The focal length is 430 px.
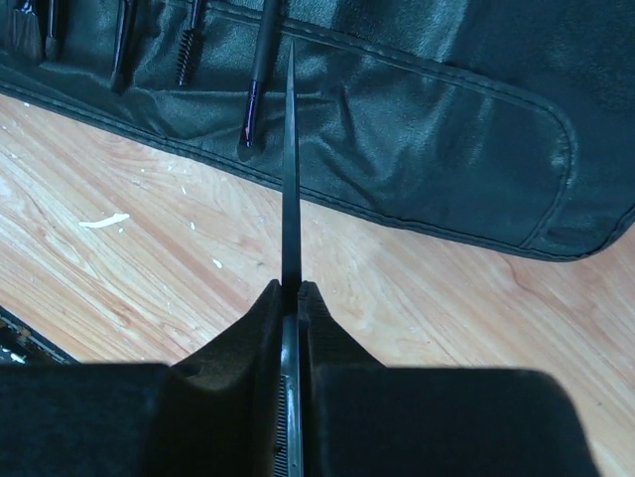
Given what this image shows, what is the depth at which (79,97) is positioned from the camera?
8.60 inches

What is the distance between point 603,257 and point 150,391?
247mm

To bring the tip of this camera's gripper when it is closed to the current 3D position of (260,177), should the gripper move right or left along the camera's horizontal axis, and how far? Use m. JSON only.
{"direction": "left", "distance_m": 0.022}

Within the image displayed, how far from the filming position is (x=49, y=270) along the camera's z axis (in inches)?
10.61

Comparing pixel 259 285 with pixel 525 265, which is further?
pixel 259 285

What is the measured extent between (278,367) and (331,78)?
0.482ft

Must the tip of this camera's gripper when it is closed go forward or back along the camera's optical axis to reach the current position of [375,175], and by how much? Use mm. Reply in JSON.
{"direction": "forward", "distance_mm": 65}

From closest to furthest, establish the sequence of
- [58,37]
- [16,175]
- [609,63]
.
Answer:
[609,63] < [58,37] < [16,175]

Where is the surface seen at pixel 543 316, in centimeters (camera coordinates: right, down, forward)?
(12.5, 4.3, 23.8)

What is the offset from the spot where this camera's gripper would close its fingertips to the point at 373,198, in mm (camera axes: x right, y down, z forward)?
(37, -39, 70)

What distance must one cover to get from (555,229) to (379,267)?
3.57 inches

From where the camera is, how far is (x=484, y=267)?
0.756ft

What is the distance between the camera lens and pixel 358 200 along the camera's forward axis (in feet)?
0.725

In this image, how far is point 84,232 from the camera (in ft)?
0.835

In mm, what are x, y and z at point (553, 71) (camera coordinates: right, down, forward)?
(102, -72, 183)

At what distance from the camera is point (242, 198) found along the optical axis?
9.15 inches

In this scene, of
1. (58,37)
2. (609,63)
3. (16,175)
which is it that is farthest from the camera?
(16,175)

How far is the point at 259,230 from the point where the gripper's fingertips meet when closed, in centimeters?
9.6

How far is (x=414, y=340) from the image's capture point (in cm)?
25.5

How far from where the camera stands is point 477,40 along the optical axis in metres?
0.183

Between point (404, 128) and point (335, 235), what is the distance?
0.221 feet

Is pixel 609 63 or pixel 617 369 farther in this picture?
pixel 617 369

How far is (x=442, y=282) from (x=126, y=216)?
0.184 meters

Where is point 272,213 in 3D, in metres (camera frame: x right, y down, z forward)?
(-0.025, -0.014, 0.233)

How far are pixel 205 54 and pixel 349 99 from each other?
72 millimetres

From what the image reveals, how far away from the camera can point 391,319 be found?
251 millimetres

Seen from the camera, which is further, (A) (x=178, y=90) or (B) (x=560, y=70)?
(A) (x=178, y=90)
